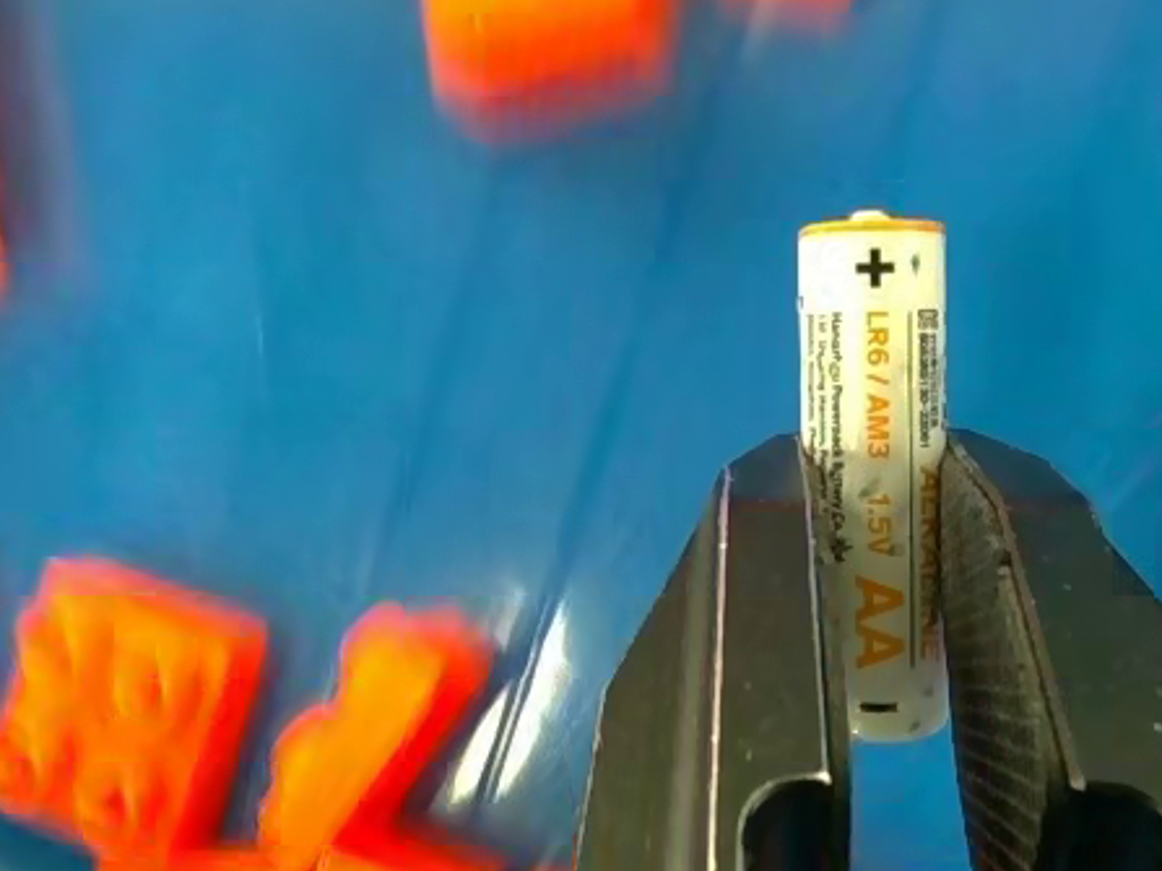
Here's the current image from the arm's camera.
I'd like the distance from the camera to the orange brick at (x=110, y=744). 14.3 cm
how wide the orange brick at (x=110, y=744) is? 3.5 cm
